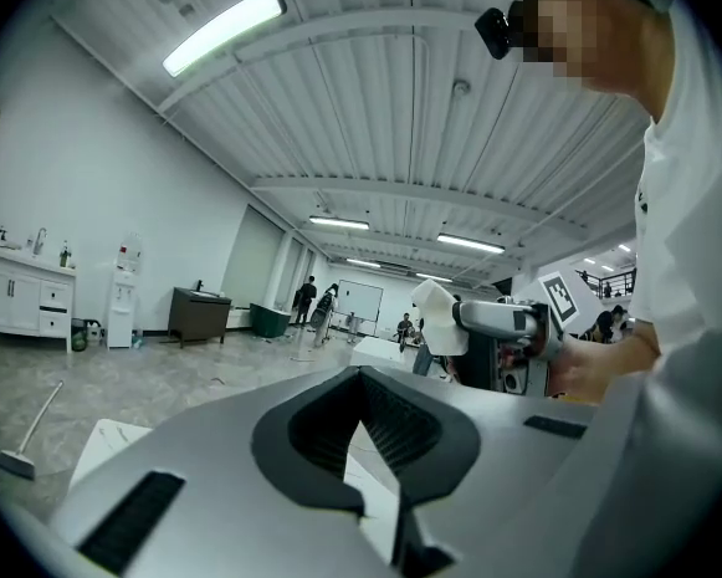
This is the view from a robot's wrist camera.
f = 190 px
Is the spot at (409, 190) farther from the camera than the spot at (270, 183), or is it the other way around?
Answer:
The spot at (270, 183) is further away.
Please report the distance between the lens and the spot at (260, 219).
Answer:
Maybe 12.0 ft.
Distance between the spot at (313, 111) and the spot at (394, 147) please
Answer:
My estimate is 3.1 ft.
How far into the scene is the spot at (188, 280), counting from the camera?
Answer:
Around 7.4 ft.
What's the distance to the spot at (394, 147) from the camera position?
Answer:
Looks like 5.6 ft.
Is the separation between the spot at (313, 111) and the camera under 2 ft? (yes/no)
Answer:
No
